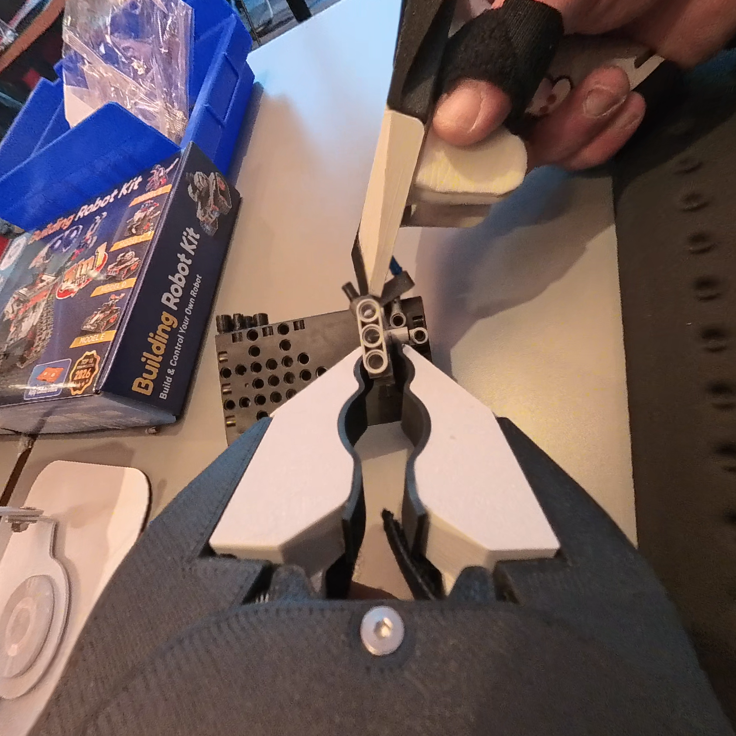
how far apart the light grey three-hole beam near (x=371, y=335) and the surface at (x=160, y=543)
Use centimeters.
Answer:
8.7 centimeters
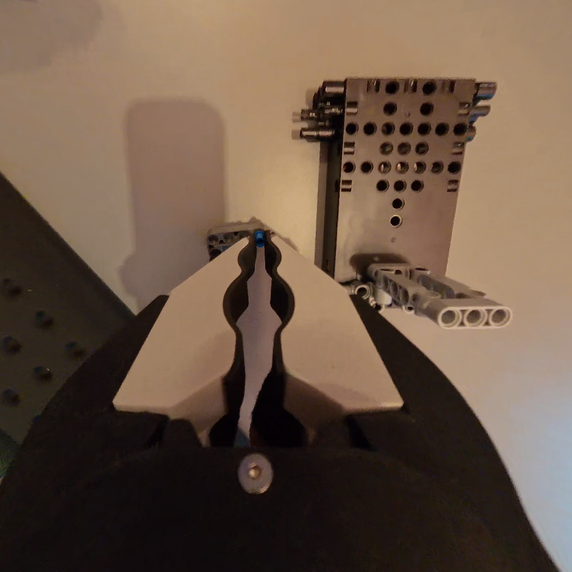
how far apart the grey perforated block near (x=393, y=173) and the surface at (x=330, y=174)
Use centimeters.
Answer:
3.0 centimeters
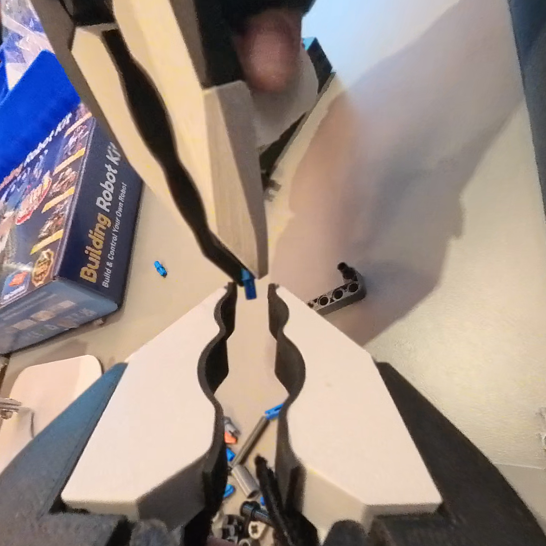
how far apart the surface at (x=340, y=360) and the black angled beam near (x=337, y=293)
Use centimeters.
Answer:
9.8 centimeters
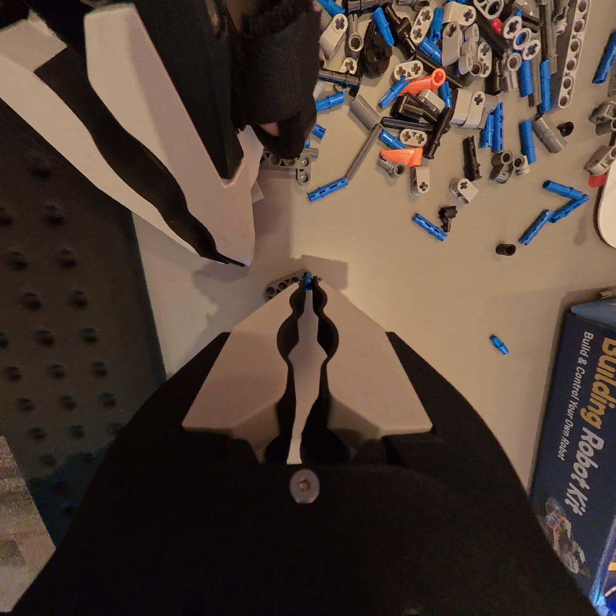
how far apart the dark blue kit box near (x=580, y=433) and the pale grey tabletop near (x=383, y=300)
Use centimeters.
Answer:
17.1 centimeters
